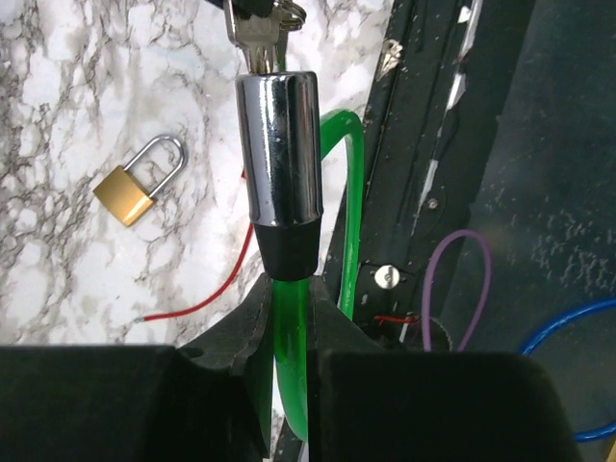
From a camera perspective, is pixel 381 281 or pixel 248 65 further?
pixel 381 281

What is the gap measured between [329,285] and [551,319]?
28.1 centimetres

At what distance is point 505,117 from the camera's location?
42.0 cm

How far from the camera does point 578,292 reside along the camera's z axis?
45.9 cm

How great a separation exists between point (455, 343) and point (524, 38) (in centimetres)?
35.8

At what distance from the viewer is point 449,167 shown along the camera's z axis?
43.1 centimetres

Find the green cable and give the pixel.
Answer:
(289,337)

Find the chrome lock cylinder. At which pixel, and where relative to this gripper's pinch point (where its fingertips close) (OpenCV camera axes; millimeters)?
(279, 144), offset (-2, -42, -53)

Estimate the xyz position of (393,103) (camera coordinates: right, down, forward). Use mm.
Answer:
(93, -148, 422)

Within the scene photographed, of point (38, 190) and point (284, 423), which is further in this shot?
point (284, 423)

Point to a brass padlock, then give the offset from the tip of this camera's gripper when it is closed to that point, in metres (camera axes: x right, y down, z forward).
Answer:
(130, 192), offset (-0.198, -0.067, 0.276)

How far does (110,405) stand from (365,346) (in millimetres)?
57

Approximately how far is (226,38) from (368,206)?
244mm

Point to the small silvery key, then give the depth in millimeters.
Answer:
(258, 43), 94 millimeters

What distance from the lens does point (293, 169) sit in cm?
9.9

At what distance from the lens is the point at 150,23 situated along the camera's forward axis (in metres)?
0.405

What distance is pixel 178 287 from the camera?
0.463 m

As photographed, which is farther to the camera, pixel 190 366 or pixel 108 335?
pixel 108 335

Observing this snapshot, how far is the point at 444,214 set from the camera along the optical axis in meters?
0.441

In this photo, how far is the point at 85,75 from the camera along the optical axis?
41.6 centimetres

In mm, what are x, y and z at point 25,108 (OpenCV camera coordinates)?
(-324, -145, 423)
